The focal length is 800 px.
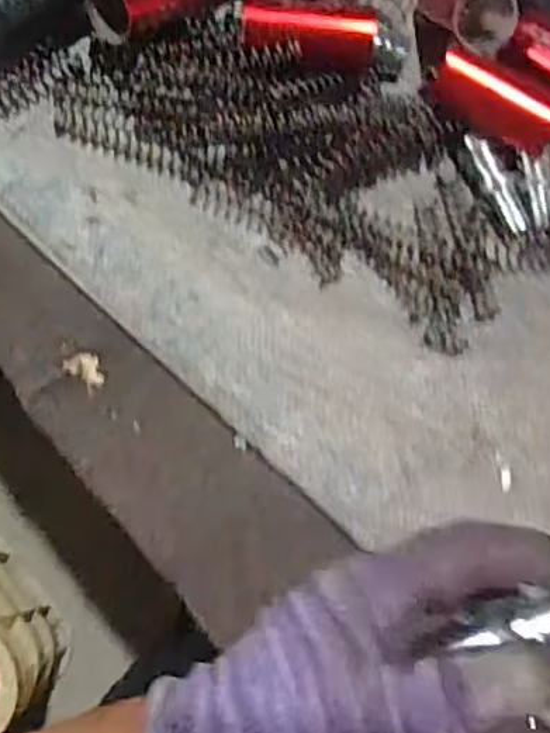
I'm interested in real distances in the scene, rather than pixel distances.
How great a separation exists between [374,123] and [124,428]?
0.190 meters

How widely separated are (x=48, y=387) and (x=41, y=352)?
0.015 meters

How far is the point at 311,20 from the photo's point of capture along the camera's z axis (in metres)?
0.351

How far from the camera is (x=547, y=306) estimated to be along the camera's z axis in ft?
1.232

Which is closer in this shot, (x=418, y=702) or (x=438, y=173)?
(x=418, y=702)

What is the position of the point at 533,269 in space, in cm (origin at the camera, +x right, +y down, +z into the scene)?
(12.4, -4.7, 37.8)

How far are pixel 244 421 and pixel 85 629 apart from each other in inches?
24.57

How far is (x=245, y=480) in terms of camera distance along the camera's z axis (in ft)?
1.133

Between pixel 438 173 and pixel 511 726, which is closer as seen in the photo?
pixel 511 726

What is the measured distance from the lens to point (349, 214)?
376mm

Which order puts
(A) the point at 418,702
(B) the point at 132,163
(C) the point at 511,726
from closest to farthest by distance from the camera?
(A) the point at 418,702 < (C) the point at 511,726 < (B) the point at 132,163

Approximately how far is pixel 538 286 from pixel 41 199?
235 millimetres

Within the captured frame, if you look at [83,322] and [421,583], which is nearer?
[421,583]

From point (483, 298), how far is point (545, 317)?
0.031 meters

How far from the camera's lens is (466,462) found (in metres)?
0.358

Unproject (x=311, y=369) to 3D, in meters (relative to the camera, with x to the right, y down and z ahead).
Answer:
(0.016, 0.000, 0.359)

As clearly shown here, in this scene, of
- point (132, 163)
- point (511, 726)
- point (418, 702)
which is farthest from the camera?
point (132, 163)

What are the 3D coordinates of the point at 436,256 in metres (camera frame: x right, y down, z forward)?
(0.077, -0.053, 0.375)

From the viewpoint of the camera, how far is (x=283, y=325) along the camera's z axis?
0.362 m

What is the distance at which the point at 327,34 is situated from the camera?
350 millimetres

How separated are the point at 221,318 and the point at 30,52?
0.160 m

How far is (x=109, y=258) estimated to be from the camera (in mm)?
361

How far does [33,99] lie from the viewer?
1.228ft
